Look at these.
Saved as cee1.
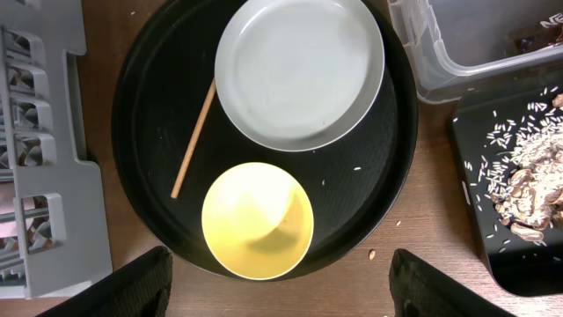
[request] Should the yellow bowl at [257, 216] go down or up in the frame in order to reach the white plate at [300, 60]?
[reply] up
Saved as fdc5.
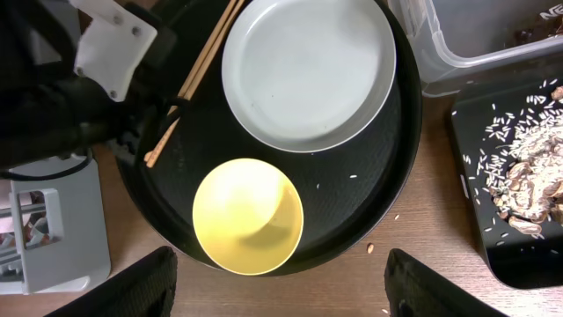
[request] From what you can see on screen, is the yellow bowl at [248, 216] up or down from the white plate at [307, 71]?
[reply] down
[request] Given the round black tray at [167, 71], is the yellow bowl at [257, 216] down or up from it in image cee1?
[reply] down
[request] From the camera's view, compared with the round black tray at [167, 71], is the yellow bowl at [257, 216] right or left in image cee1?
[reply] right
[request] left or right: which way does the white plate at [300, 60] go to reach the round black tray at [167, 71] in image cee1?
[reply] left
